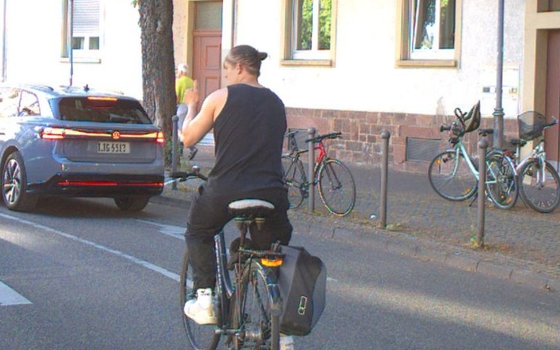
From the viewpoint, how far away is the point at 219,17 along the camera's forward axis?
26.0 m

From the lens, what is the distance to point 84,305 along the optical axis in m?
8.24

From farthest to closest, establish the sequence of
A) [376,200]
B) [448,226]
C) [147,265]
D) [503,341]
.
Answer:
[376,200] → [448,226] → [147,265] → [503,341]

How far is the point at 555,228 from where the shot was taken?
1296cm

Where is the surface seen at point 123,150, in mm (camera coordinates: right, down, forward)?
(-1897, -276, 14009)

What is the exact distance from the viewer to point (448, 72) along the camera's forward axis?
19.6m

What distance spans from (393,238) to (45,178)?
13.9 ft

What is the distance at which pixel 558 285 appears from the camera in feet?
32.6

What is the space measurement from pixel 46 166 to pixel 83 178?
473 mm

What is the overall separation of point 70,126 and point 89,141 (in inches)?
11.9

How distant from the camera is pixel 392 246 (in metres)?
12.3

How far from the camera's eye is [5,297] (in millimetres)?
8519

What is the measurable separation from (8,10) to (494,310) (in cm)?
2131

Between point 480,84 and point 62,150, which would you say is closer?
point 62,150

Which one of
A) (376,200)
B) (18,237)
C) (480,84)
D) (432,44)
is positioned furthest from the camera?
(432,44)

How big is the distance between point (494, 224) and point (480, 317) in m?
5.05

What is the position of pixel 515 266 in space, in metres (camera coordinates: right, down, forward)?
(2.11, 0.77, 10.63)

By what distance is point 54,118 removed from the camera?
45.3 ft

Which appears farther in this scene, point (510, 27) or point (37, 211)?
point (510, 27)

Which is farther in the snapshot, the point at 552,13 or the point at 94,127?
the point at 552,13

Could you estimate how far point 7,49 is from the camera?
27.8 metres

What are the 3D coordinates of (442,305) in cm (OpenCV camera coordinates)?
(120, 92, 879)

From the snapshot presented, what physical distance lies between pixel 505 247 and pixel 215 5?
1541cm
